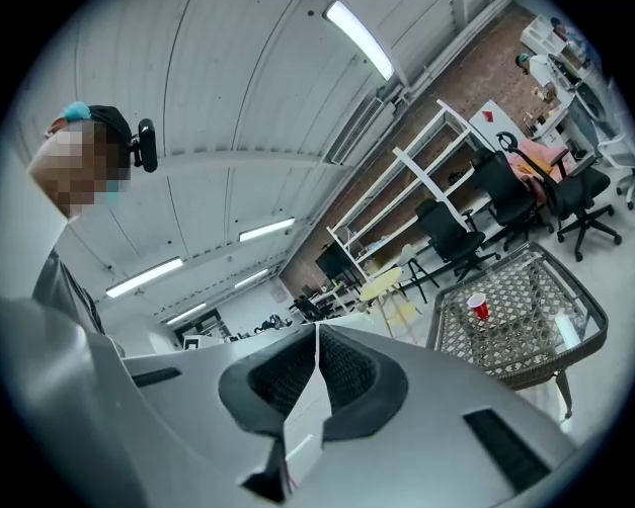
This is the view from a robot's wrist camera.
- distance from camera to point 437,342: 0.5 m
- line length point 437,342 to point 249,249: 4.0 m
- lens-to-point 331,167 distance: 2.6 m
